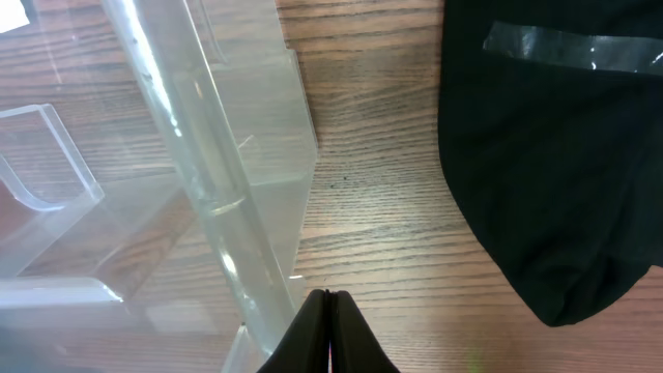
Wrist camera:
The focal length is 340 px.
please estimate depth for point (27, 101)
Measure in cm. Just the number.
22.5
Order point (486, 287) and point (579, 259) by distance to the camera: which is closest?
point (579, 259)
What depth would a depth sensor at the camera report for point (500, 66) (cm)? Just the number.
14.2
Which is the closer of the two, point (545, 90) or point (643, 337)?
point (545, 90)
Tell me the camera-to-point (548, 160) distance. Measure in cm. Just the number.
14.0
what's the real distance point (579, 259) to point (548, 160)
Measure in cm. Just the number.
4.4
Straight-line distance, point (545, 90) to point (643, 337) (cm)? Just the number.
22.3
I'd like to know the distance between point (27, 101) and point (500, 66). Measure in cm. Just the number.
28.9
